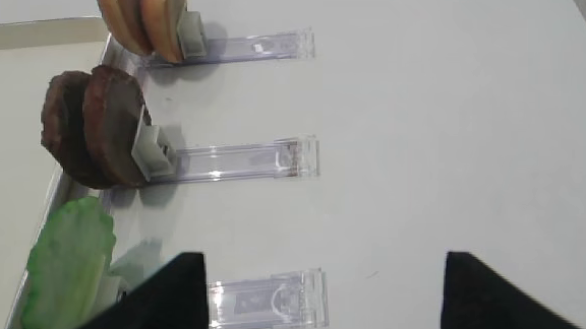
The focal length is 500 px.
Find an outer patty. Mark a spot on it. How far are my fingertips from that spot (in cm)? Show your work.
Where the fingertips would meet: pixel (323, 283), depth ≈ 12.2 cm
Outer patty: pixel (63, 136), depth ≈ 33.8 cm
Forward = object depth − fingertip depth = 33.8 − 12.2 = 21.6 cm
Right of the fingertips ≈ -17.6 cm
Down from the fingertips ≈ -5.6 cm
Straight-line distance = √(forward² + right² + down²) = √(21.6² + (-17.6)² + (-5.6)²) = 28.4 cm
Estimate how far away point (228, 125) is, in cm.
44.1
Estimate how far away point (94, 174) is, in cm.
36.0
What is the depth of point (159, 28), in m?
0.429
